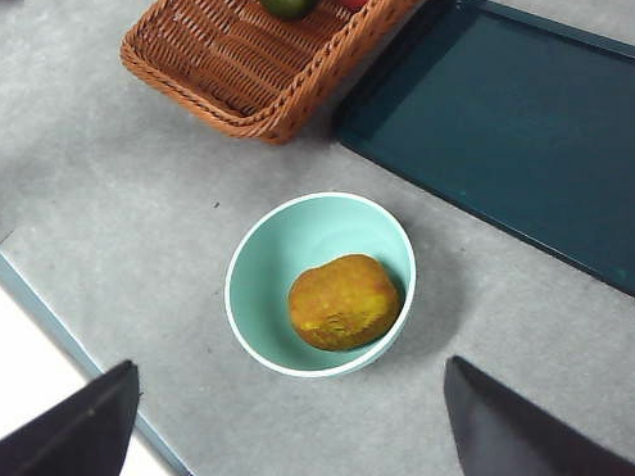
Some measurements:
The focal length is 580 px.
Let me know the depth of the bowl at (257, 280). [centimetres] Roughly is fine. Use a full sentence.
The bowl at (257, 280) appears at a camera distance of 39 centimetres.
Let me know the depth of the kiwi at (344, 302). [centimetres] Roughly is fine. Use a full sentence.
The kiwi at (344, 302) appears at a camera distance of 35 centimetres.
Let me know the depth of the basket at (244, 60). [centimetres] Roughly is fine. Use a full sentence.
The basket at (244, 60) appears at a camera distance of 52 centimetres.
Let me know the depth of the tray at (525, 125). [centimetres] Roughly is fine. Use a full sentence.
The tray at (525, 125) appears at a camera distance of 41 centimetres.
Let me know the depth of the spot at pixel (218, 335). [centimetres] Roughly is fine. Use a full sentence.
The spot at pixel (218, 335) appears at a camera distance of 42 centimetres.
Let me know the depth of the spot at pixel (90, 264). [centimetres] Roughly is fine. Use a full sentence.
The spot at pixel (90, 264) appears at a camera distance of 48 centimetres.
